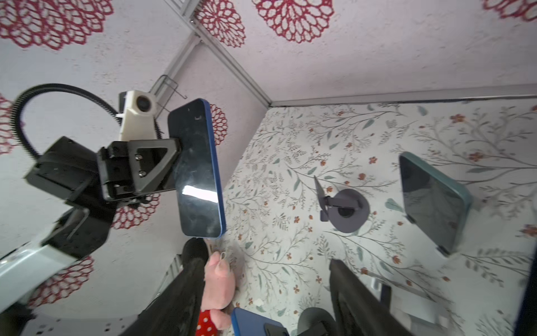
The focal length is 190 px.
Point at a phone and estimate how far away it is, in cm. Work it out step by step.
Pixel: (196, 174)
Edge pixels: (186, 104), (205, 237)
Span in the image = √((205 − 186)² + (237 − 104)²) = 134 px
Real span ≈ 14.5 cm
Distance from the camera = focal length × real span ÷ span in the image = 190 × 14.5 ÷ 134 = 20.6 cm
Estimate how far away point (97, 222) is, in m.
0.284
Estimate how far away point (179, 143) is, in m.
0.229
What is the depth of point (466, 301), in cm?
23.4
